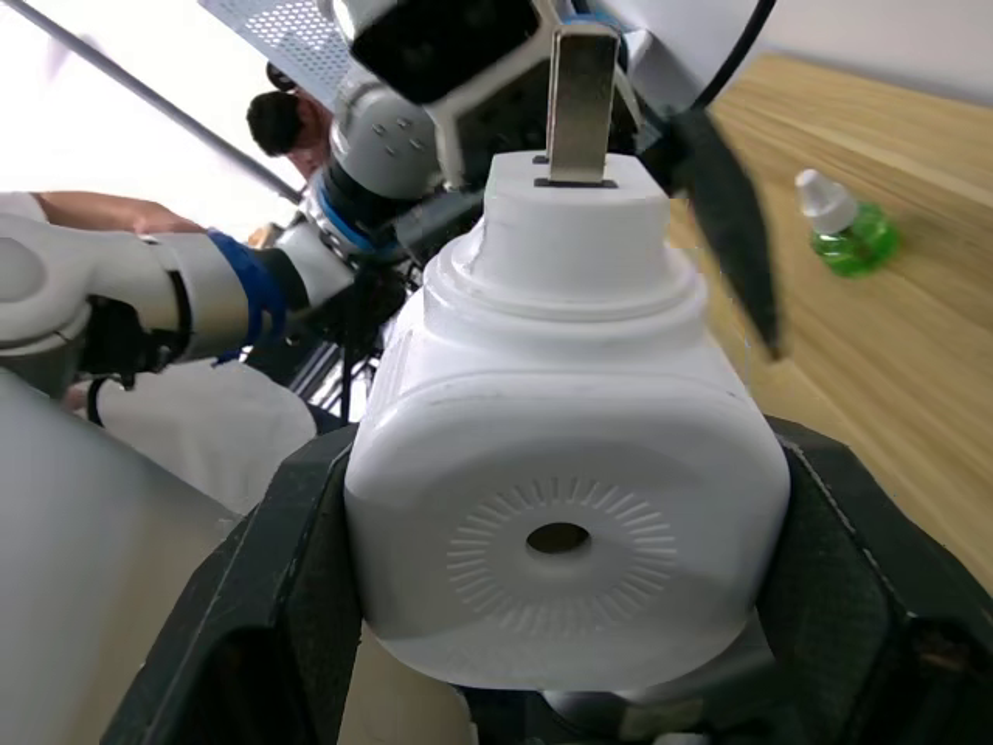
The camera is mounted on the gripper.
The overall length of the small green bottle works out to 8cm.
The length of the white cap at column 829, row 205 is about 4cm.
